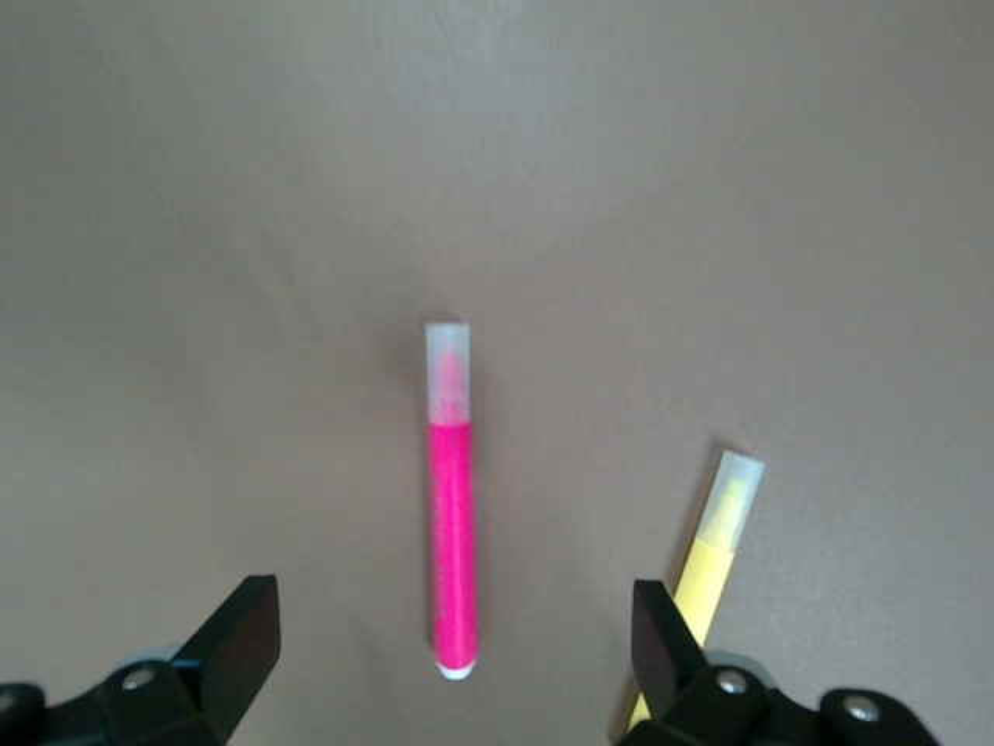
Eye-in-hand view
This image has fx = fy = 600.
Along its longest axis, the magenta pen near (452,515) measures 12.8 cm.
A gripper closing on the magenta pen near (452,515) needs an opening of about 1.5 cm.
The segment joining the yellow pen near (713,550) and the magenta pen near (452,515) has a length of 9.6 cm.
